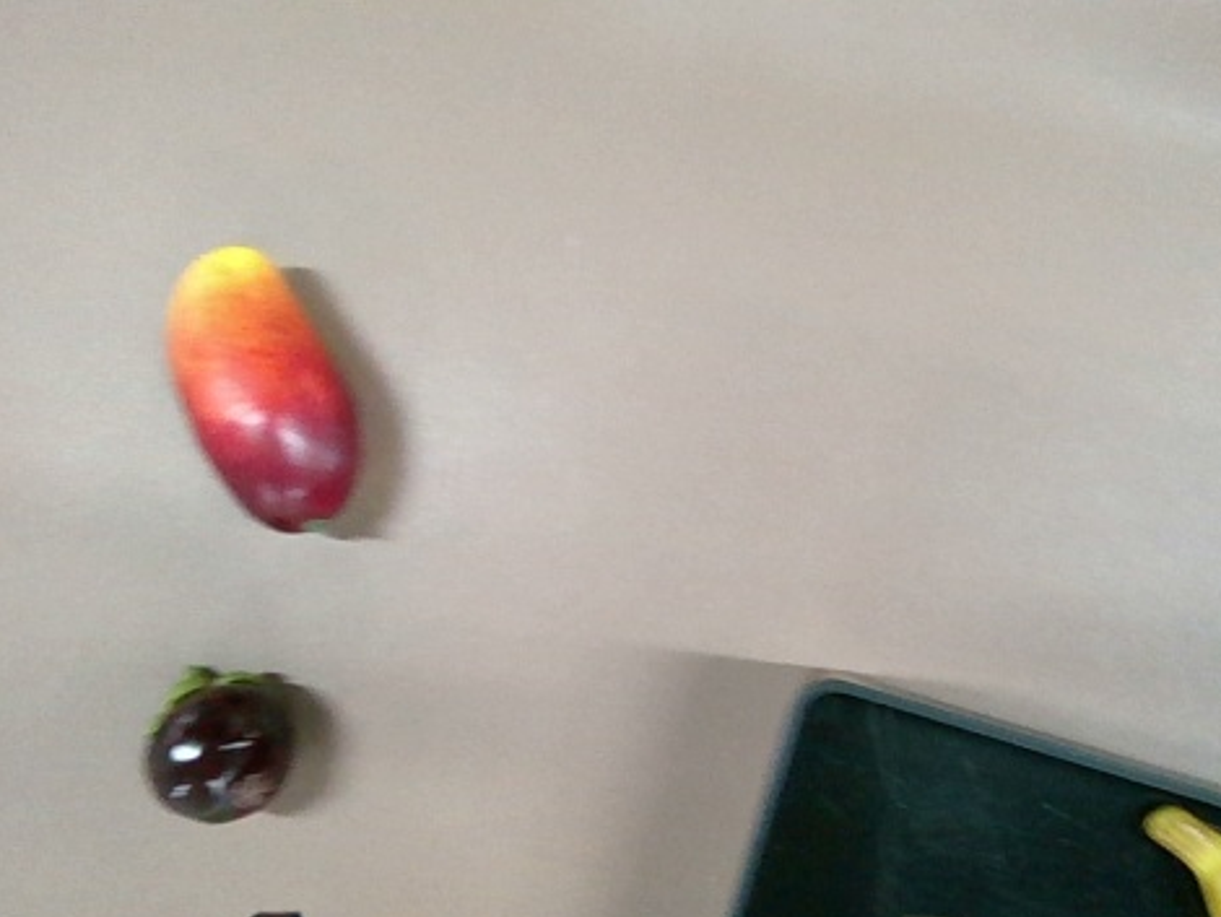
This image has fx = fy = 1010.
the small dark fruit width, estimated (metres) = 0.06
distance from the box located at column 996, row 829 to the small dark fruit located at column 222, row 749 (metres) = 0.33
